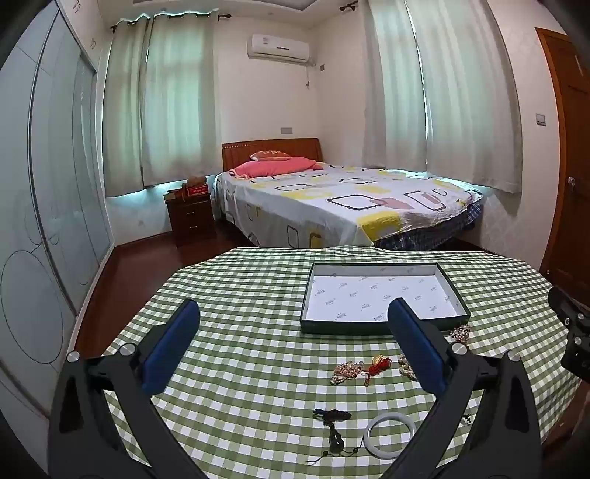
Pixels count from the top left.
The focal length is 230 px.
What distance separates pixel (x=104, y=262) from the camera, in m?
1.55
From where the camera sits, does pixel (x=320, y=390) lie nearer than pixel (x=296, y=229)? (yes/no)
Yes.
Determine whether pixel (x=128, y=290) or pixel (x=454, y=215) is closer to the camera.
pixel (x=454, y=215)
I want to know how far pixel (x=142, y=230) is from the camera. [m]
2.14
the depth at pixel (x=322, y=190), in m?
1.23
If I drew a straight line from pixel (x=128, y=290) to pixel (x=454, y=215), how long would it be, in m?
2.32
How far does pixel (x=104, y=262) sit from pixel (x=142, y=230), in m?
0.68
